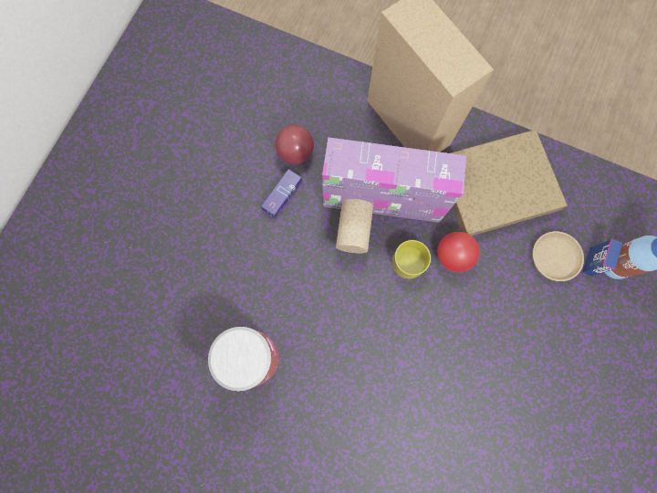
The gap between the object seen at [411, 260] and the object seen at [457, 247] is 13 mm.
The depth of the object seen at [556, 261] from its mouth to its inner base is 11 mm.
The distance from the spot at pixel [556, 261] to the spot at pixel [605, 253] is 66 mm.
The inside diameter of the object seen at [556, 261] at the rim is 68 mm.
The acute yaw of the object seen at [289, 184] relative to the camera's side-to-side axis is 56°.
